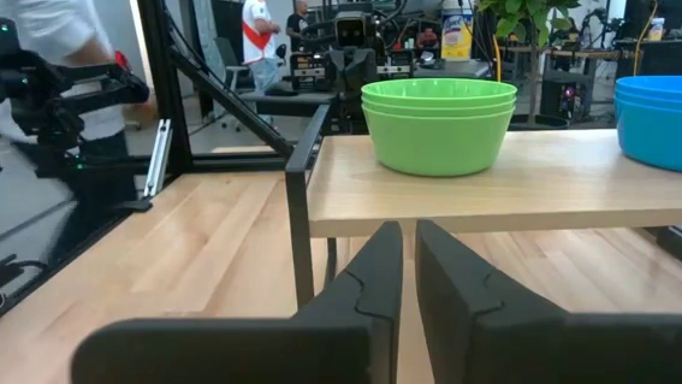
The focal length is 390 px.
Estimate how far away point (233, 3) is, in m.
4.81
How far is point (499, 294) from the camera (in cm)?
6.5
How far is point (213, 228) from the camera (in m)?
0.53
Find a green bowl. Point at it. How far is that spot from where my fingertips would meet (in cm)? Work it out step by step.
Where the fingertips would meet: pixel (409, 236), depth ≈ 10.9 cm
Green bowl: pixel (427, 147), depth ≈ 27.1 cm
Ahead = object depth − fingertip depth = 27.1 − 10.9 = 16.2 cm
Right of the fingertips ≈ 2.8 cm
Down from the fingertips ≈ -3.4 cm
Straight-line distance = √(ahead² + right² + down²) = √(16.2² + 2.8² + (-3.4)²) = 16.8 cm
